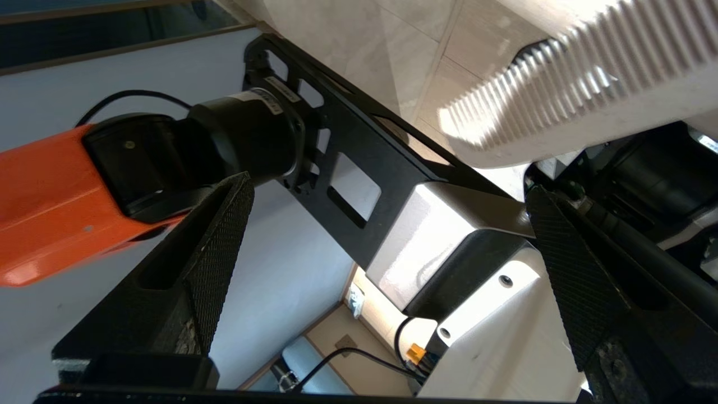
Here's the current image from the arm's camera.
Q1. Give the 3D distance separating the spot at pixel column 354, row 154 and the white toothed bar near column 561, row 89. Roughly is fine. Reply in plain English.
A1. ~9 in

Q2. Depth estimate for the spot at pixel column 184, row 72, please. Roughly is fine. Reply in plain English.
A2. The spot at pixel column 184, row 72 sits about 42 in away.

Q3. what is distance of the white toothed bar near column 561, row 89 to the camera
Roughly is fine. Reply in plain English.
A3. It's roughly 3 in from the lens.

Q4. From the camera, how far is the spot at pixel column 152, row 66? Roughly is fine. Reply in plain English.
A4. Roughly 41 in from the viewpoint.

